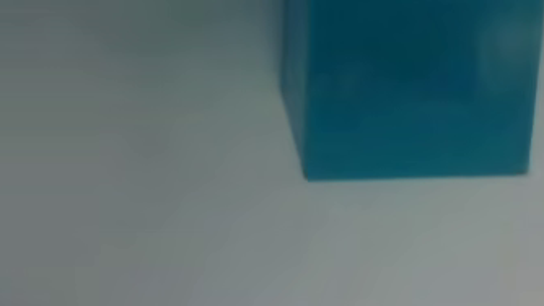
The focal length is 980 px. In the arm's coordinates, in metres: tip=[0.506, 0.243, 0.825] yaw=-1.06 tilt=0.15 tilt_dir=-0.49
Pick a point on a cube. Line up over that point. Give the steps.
Cube: pixel (416, 41)
Spot straight below the gripper: (304, 140)
Offset right in the picture ~ 0.018 m
Offset up in the picture ~ 0.016 m
Picture right, in the arm's axes = (cos(yaw), sin(yaw)) = (cos(-1.06), sin(-1.06)) = (0.489, -0.872)
Picture up, in the arm's axes = (-sin(yaw), cos(yaw)) = (0.872, 0.489)
Move = offset right * picture right + offset up * picture up = 0.018 * (0.489, -0.872) + 0.016 * (0.872, 0.489) = (0.023, -0.008) m
New position = tip + move = (0.506, 0.243) + (0.023, -0.008) = (0.529, 0.235) m
Length of the move = sqrt(0.023**2 + (-0.008)**2) = 0.024 m
Already lined up (within 0.02 m)? 0.024 >= 0.02, so no
